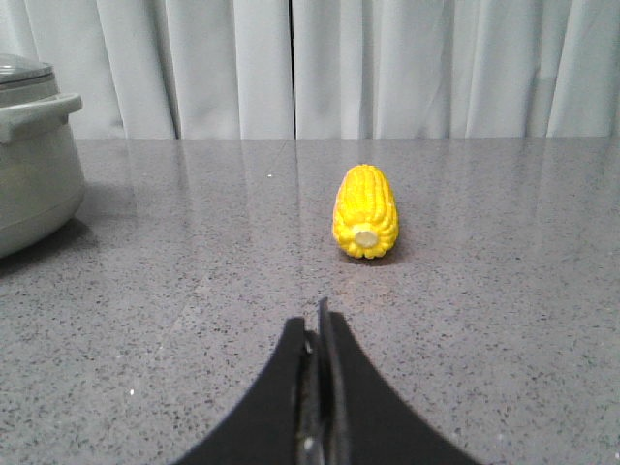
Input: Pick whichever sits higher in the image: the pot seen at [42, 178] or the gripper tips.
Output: the pot seen at [42, 178]
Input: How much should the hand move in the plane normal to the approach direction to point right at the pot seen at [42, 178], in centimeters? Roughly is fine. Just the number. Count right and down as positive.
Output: -21, 3
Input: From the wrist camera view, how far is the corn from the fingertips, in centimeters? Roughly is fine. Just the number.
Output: 24
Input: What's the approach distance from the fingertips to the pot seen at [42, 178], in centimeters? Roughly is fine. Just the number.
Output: 27
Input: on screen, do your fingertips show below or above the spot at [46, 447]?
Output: above
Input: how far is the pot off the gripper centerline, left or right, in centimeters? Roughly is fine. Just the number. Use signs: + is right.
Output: -21
